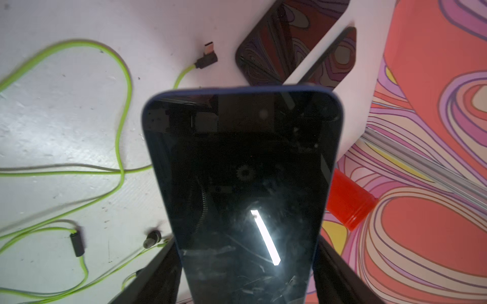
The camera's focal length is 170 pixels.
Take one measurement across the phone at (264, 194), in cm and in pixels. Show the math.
Real span ≈ 6.8 cm
Opposite edges: (162, 198), (327, 193)
Span in pixels = sqrt((327 - 162)^2 + (198 - 193)^2) = 165 px
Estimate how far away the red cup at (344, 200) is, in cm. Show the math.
Real span ≈ 9.6 cm
Opposite edges: (334, 215), (357, 184)
Span in pixels = sqrt((357 - 334)^2 + (215 - 184)^2) = 39 px
Depth = focal length * real span / span in pixels = 170 * 9.6 / 39 = 41.8 cm
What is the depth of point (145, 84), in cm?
13.2
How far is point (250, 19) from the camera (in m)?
0.15
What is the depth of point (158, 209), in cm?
21.4
